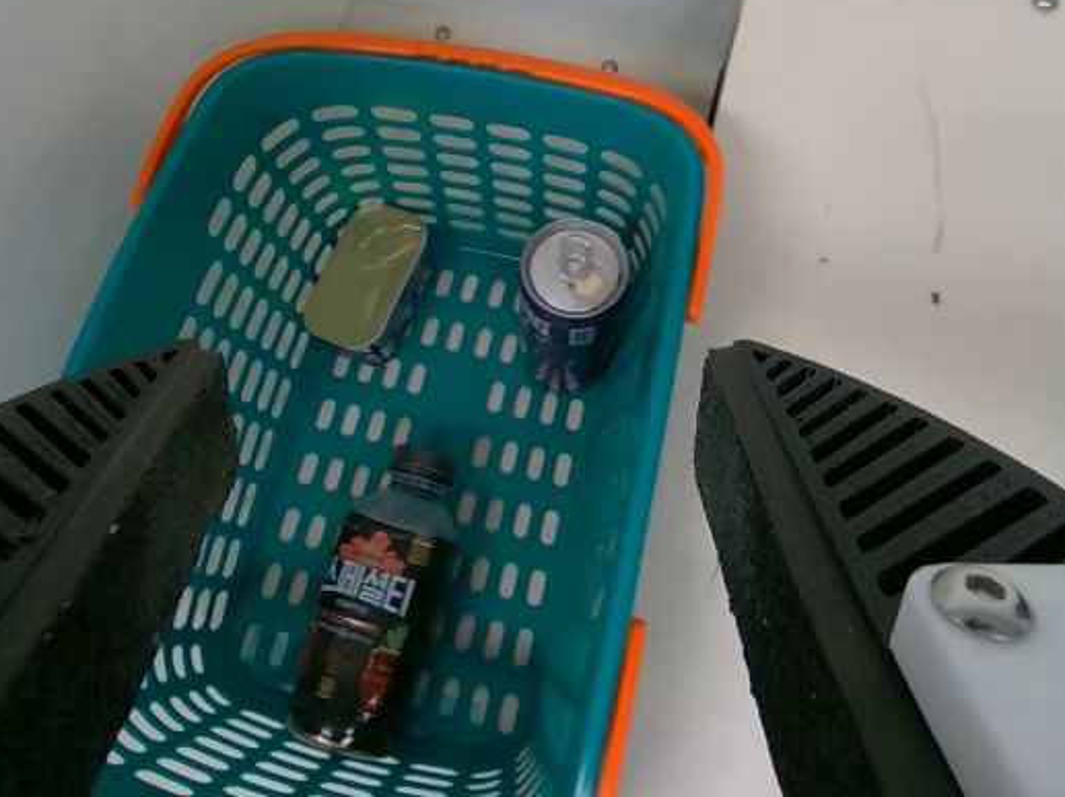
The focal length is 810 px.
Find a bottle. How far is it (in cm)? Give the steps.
Position in the image: (375, 606)
Edge pixels: (325, 582), (432, 619)
Size in the image = √((432 − 325)² + (619 − 582)²) = 113 px
Physical size ≈ 6.2 cm
Depth = focal length × physical size / size in the image = 810 × 6.2 / 113 = 44.4 cm
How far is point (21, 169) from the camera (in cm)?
40.3
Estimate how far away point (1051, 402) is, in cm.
38.4
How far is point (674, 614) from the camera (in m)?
0.360
